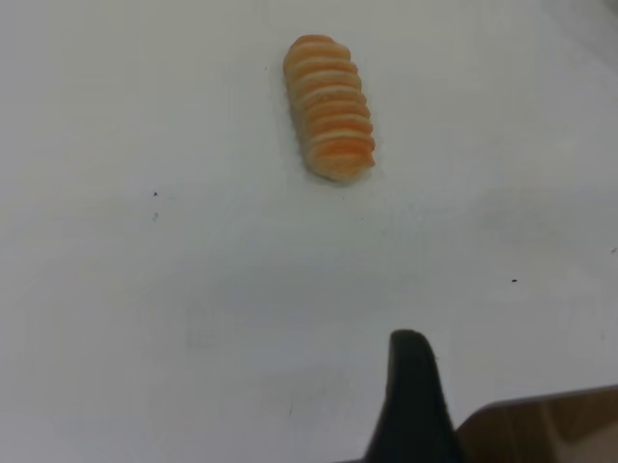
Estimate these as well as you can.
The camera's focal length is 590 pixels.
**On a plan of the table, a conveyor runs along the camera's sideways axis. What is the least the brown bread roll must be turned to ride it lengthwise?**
78°.

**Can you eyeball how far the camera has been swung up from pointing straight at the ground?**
28°.

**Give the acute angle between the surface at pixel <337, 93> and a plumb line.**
82°.

